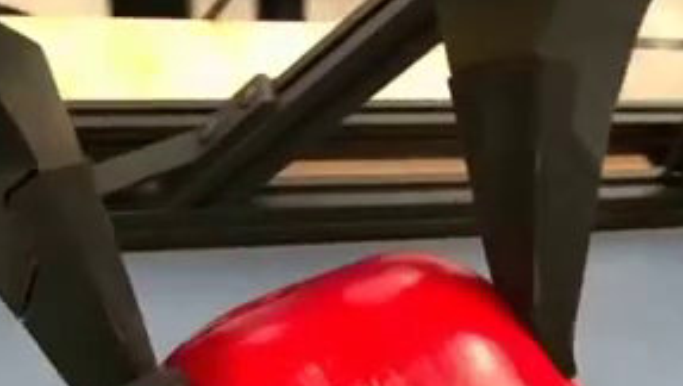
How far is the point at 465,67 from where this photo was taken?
12.0 cm

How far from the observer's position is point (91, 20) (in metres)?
0.36

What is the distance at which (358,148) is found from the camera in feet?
0.98

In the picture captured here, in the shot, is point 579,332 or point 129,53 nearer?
point 579,332

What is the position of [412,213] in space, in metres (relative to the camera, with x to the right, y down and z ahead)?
(0.027, 0.008, 0.283)

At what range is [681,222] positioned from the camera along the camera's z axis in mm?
309

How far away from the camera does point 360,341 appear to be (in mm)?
104

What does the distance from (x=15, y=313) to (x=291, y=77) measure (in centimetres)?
18.1

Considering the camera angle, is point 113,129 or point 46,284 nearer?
point 46,284

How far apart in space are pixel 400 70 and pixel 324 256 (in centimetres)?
7.1

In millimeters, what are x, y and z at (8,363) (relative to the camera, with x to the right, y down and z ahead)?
(-99, 51, 230)

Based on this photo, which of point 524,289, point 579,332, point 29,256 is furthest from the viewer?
point 579,332

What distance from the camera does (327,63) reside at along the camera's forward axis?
0.25 metres

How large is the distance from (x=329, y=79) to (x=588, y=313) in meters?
0.12

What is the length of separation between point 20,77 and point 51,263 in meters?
0.02

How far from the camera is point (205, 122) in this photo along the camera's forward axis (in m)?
0.28

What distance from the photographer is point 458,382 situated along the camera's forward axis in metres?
0.10

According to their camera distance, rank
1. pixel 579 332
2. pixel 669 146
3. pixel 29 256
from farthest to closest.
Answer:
pixel 669 146 > pixel 579 332 > pixel 29 256

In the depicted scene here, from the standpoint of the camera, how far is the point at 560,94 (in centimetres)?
9.8

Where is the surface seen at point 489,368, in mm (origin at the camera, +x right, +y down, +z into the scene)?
(20, 23, 101)

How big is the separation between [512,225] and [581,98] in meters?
0.02

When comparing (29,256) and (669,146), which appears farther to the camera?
(669,146)

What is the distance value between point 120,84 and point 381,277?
23.2cm
